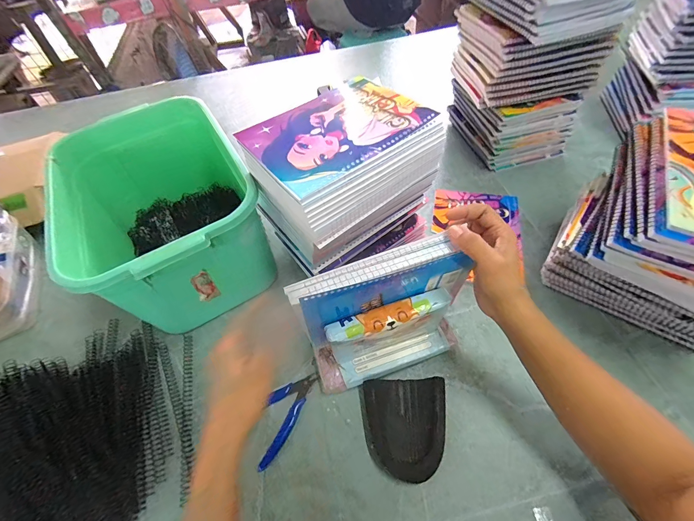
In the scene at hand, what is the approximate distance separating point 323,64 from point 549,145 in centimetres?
68.4

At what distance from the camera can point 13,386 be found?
15.98 inches

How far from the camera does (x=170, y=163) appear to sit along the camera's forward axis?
606mm

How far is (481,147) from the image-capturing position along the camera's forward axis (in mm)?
633

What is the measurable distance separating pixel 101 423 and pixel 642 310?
2.303 ft

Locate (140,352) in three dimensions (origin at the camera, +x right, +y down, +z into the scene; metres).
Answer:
(-0.311, 0.139, 0.474)

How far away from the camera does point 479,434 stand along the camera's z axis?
15.22 inches

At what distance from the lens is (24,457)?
348 mm

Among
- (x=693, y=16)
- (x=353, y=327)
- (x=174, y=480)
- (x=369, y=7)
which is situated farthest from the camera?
(x=369, y=7)

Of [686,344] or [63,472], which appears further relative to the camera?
[686,344]

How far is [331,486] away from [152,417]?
254 millimetres

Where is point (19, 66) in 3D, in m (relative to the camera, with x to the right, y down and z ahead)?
(-1.966, -1.163, 1.890)

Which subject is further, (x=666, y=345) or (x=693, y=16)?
(x=693, y=16)

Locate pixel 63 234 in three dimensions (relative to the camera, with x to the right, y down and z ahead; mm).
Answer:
(-351, -32, 389)

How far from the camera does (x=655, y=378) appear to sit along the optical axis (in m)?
0.404

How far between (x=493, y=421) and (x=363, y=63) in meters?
1.017

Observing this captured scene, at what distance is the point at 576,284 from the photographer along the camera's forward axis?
43.8 cm

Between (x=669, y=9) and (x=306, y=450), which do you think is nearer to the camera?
(x=306, y=450)

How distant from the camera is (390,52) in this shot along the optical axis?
39.66 inches

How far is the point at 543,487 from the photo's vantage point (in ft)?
1.157

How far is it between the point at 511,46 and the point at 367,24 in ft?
5.183

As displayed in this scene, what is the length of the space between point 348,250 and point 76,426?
15.76 inches

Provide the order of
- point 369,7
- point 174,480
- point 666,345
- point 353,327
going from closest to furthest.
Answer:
point 353,327, point 174,480, point 666,345, point 369,7
